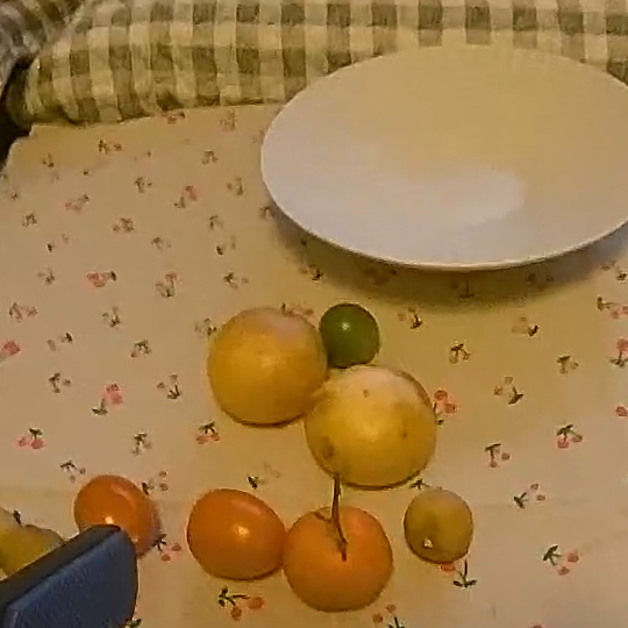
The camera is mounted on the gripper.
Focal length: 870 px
Prompt: Using the white plate located at x=452, y=156 as the anchor, say whether the paler yellow fruit located at x=264, y=365 is right or left of it in the image.
Response: left

Prompt: Fingers open to 8.9 centimeters. Is the paler yellow fruit located at x=264, y=365 too wide for them? Return a boolean.
Response: false

Prompt: In the image, is the white plate located at x=452, y=156 up or down from the paler yellow fruit located at x=264, y=365?
Response: up

